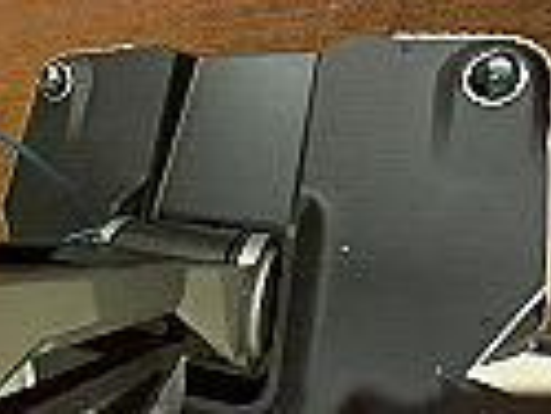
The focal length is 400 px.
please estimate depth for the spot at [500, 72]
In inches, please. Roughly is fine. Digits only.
16
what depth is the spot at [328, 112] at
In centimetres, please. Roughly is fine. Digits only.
44
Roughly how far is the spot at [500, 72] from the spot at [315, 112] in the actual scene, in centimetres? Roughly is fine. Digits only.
18
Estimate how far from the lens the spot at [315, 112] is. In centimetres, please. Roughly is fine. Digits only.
44
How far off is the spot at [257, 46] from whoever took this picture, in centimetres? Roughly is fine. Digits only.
64
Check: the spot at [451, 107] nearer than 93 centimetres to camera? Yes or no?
Yes.
